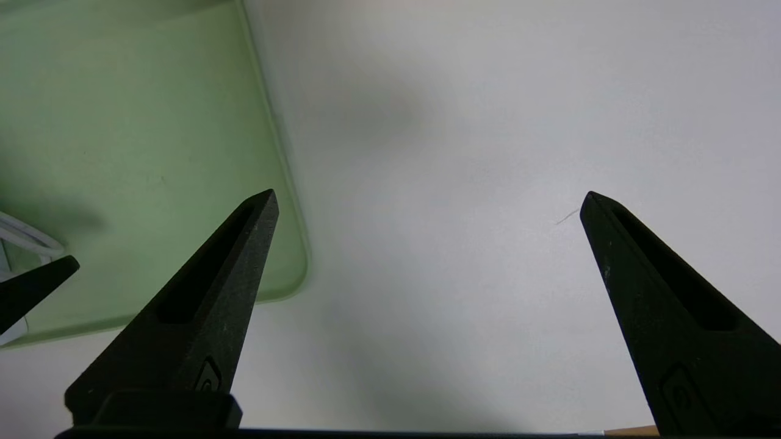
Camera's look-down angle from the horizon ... 77 degrees
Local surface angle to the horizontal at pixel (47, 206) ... 0 degrees
